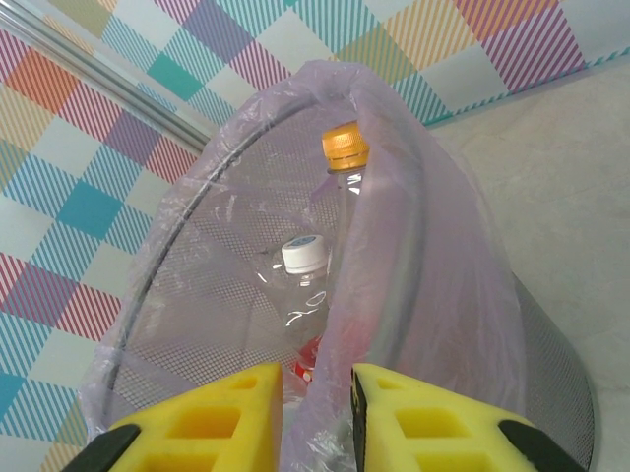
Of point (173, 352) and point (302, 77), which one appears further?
point (173, 352)

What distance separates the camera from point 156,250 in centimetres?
30.4

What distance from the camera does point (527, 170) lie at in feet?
1.408

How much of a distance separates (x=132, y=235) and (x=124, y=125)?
8.95 inches

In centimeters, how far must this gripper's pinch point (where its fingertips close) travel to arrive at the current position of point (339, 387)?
1.1

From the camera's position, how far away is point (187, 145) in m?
0.866

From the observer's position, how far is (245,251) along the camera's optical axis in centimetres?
32.3

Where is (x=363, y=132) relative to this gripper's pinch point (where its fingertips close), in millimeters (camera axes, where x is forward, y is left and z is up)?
(46, -18, 73)

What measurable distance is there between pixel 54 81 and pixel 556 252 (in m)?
0.848

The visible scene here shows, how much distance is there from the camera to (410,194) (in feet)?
0.401

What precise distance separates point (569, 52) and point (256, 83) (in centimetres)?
45.4

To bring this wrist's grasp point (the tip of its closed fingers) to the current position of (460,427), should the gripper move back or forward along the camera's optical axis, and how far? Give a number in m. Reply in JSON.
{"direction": "back", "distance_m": 0.028}

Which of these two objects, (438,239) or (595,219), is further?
(595,219)

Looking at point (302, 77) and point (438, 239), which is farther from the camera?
point (302, 77)

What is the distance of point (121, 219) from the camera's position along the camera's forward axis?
76.8cm

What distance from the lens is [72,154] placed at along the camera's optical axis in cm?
72.1

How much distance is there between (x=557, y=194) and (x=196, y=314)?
36.8 centimetres

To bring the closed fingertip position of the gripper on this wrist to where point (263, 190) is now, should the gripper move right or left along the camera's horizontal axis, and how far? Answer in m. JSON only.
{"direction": "left", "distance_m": 0.039}

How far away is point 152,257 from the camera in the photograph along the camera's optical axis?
0.993 ft

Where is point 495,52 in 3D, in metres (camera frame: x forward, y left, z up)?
(0.477, -0.230, 0.230)

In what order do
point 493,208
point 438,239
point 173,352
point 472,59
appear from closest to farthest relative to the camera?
point 438,239 < point 173,352 < point 493,208 < point 472,59

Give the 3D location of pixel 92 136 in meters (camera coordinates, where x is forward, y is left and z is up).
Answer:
(0.746, 0.425, 0.197)

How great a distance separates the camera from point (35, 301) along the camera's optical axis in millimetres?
663

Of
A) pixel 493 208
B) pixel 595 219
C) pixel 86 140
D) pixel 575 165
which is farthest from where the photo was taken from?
pixel 86 140

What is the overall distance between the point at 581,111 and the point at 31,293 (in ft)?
2.770

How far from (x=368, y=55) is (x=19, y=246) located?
0.651 meters

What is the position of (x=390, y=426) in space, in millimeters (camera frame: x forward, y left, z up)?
(62, -13, -30)
